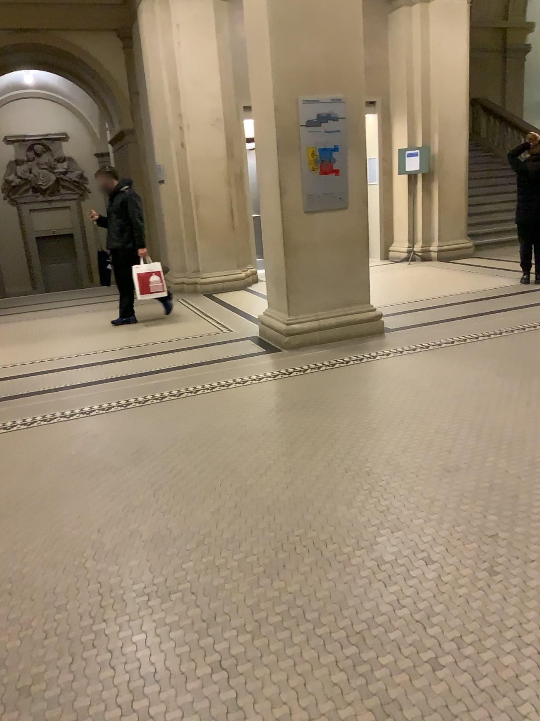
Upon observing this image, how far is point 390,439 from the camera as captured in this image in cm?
328

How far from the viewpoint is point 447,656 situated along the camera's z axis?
5.85 feet

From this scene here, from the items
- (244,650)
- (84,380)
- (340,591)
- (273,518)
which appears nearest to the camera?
(244,650)

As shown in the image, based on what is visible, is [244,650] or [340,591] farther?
[340,591]

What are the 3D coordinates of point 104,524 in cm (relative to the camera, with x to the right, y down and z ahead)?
(-74, 76, 266)

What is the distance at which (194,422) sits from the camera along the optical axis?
12.4 ft

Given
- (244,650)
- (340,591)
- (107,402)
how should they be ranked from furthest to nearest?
(107,402)
(340,591)
(244,650)

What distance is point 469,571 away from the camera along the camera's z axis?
7.04 feet

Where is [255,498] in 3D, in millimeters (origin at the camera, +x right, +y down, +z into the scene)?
(-60, 680, 2779)

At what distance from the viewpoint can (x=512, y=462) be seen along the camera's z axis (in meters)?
2.90

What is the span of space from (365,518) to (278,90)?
371 cm

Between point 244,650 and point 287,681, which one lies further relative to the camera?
point 244,650

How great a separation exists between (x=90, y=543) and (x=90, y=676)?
2.48 feet

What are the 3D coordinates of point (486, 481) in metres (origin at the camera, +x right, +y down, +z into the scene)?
(1.00, 0.59, 2.74)

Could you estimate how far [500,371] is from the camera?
4.18 metres

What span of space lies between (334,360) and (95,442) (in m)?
2.03

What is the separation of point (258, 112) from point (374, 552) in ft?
12.4

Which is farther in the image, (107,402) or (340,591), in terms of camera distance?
(107,402)

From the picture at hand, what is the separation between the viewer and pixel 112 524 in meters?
2.66

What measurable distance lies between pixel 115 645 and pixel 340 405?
222 centimetres

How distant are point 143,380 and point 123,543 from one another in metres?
2.33

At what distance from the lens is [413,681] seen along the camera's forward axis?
67.1 inches

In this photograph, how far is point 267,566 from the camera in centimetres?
228
